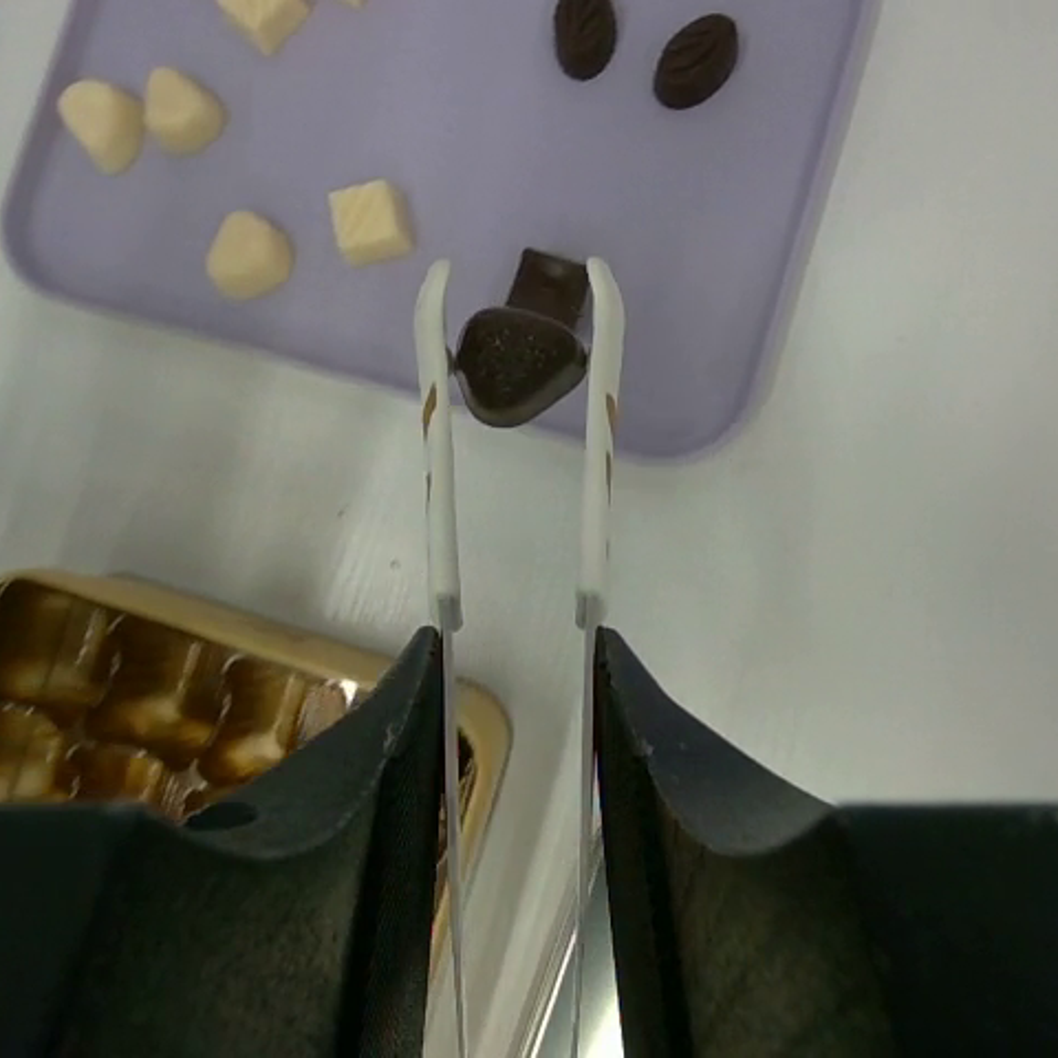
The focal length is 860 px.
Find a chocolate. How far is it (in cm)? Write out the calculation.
Location: (699, 56)
Endpoints: (666, 46), (729, 78)
Apparent size = √((729 - 666)² + (78 - 46)²) = 71 px
Real size ≈ 2.6 cm
Distance from the camera = focal length × real size / apparent size = 860 × 2.6 / 71 = 31.5 cm
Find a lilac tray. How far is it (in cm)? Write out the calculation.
Location: (514, 155)
Endpoints: (63, 38), (804, 242)
Apparent size = √((804 - 63)² + (242 - 38)²) = 769 px
Real size ≈ 31.7 cm
Distance from the camera = focal length × real size / apparent size = 860 × 31.7 / 769 = 35.5 cm
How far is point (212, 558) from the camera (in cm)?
33.5
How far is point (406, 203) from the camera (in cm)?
33.6
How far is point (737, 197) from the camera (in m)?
0.321
